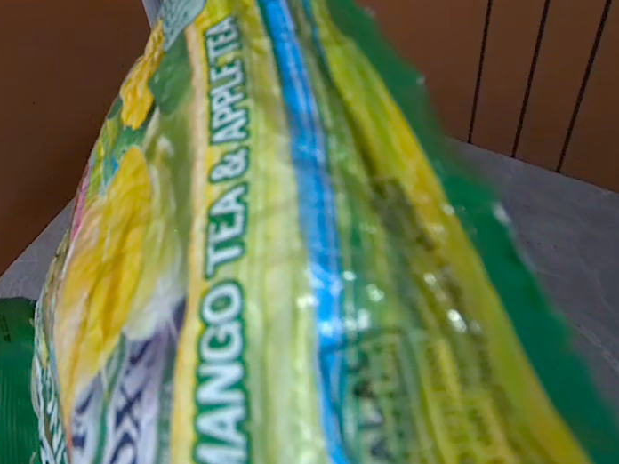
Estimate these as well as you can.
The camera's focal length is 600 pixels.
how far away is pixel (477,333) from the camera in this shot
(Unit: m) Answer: 0.075 meters from the camera.
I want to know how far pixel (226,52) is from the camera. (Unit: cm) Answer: Roughly 9.0 centimeters from the viewpoint.
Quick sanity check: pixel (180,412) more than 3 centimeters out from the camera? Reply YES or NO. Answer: YES
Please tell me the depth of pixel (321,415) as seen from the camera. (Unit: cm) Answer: The camera is 6.8 centimeters from pixel (321,415).
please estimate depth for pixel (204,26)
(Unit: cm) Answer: Close to 9.4 centimeters.
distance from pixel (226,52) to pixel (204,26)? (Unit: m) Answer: I'd say 0.008 meters.
